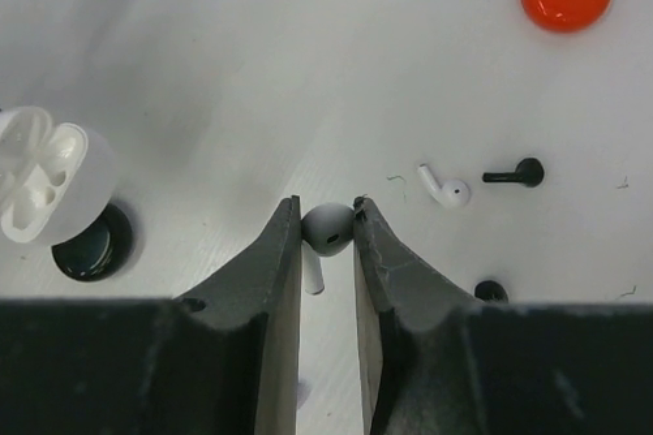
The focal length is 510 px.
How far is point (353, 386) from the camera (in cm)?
28.0
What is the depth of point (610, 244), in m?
0.27
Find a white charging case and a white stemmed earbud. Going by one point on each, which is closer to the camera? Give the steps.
White charging case: at (44, 177), depth ≈ 18.5 cm
White stemmed earbud: at (329, 223), depth ≈ 13.9 cm
Depths: 13.9 < 18.5
Answer: white stemmed earbud
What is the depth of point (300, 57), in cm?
32.0
